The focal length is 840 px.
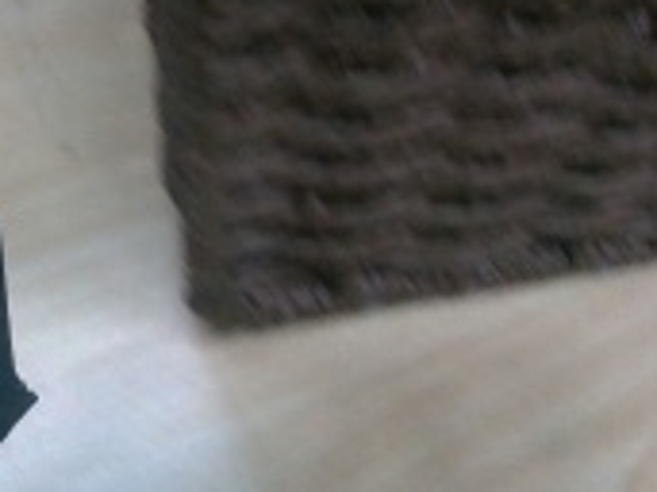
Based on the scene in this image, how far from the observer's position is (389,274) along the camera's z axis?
0.585ft

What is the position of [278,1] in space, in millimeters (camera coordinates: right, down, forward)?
(-7, -33, 113)

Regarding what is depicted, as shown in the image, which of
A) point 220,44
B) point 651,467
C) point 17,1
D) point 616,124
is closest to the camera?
point 220,44

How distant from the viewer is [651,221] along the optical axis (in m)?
0.185

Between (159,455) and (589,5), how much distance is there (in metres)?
0.116

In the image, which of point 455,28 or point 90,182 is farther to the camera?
point 90,182

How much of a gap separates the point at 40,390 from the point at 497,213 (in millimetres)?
102

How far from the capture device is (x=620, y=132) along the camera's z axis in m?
0.157

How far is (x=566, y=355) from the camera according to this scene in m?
0.188

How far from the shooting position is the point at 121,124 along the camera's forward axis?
0.218 meters

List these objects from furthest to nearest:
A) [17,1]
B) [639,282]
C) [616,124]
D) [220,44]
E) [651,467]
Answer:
[17,1], [639,282], [651,467], [616,124], [220,44]

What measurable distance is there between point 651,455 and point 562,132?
72mm

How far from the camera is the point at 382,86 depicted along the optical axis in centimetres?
13.2

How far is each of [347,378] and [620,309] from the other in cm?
6.6

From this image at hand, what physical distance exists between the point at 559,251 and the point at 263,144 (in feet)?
0.265

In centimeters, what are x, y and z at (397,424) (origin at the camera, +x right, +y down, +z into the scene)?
(1.4, 3.7, 17.7)

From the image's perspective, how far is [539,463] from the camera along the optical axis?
0.571 ft

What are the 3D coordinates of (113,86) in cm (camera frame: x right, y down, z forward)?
(-5.9, -4.4, 22.6)

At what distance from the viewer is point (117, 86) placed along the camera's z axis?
226 millimetres

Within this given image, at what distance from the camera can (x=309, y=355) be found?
7.25 inches

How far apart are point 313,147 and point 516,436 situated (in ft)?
0.259

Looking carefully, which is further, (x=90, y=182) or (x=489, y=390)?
(x=90, y=182)

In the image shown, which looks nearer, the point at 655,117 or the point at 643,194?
the point at 655,117
